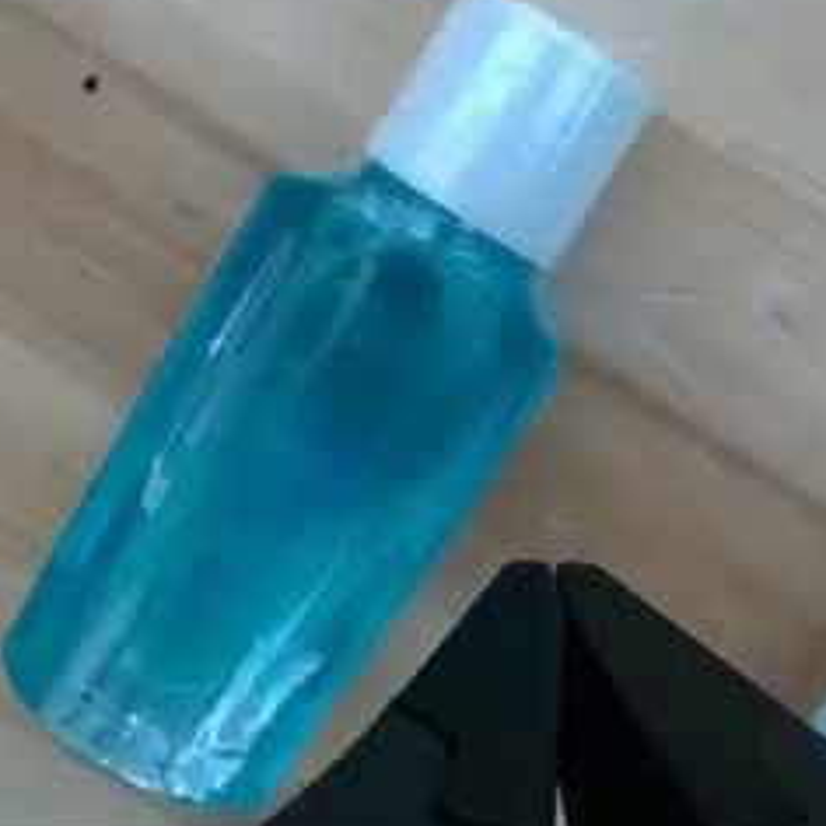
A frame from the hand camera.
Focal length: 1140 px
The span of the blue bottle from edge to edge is 1.4 inches.
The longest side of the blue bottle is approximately 3.6 inches.
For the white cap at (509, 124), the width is 0.9 inches.
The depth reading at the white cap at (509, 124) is 4.3 inches.
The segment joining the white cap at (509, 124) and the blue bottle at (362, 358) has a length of 1.1 inches.
